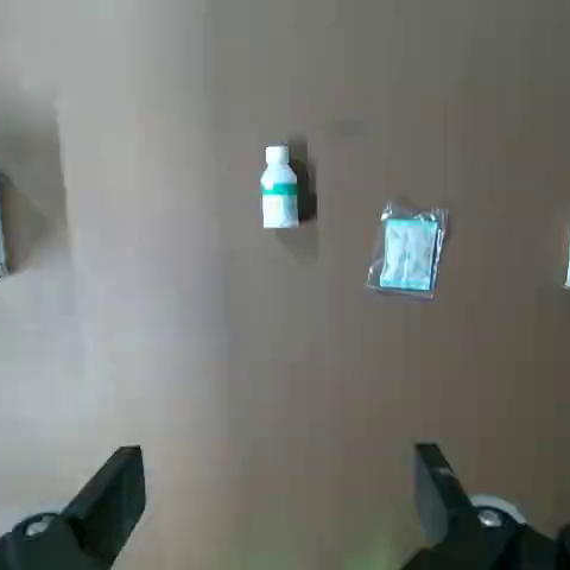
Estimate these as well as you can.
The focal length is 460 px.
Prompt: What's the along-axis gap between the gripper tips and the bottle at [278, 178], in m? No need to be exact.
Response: About 0.42 m.

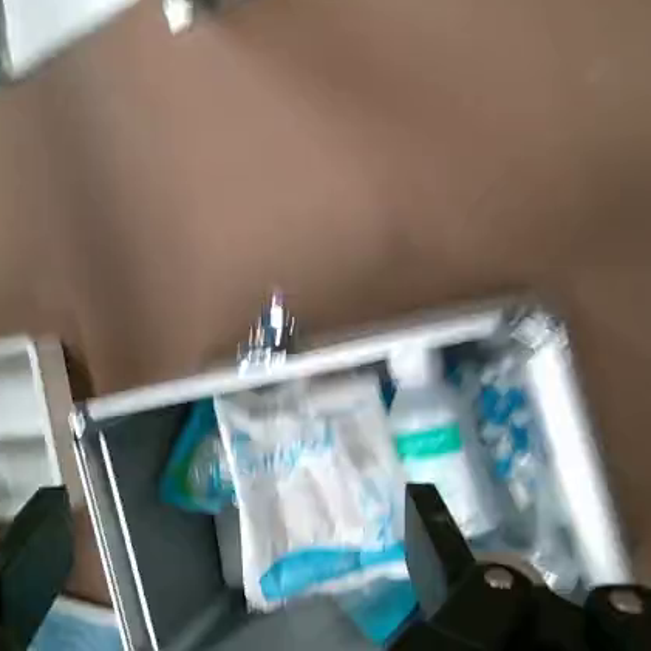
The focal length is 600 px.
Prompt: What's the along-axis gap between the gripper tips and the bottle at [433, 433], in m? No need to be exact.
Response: About 0.14 m.

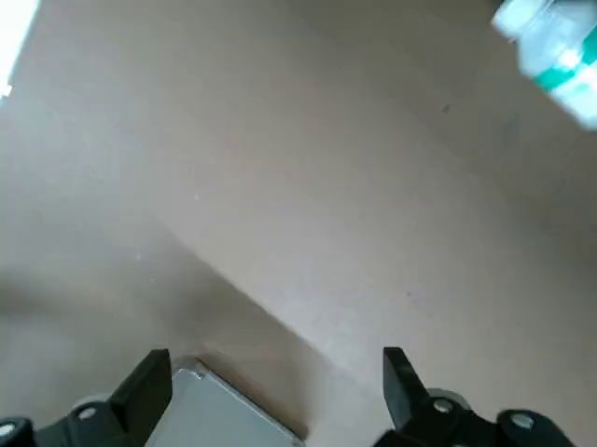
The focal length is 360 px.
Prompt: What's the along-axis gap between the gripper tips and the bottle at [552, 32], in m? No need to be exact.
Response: About 0.08 m.

